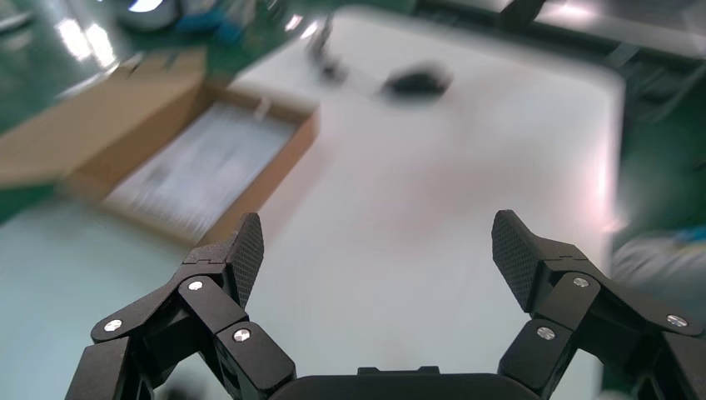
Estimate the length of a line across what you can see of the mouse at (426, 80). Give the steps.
Physical size ≈ 11.1 cm
Edge pixels: (386, 80), (451, 80)
Apparent size = 451 − 386 = 65 px
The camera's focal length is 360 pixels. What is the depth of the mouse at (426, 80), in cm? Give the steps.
Depth = focal length × physical size / apparent size = 360 × 11.1 / 65 = 61.5 cm
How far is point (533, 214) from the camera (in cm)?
42.0
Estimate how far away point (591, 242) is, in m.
0.395
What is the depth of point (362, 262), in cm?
37.1
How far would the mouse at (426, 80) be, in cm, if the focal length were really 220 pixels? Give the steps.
Depth = focal length × physical size / apparent size = 220 × 11.1 / 65 = 37.6 cm
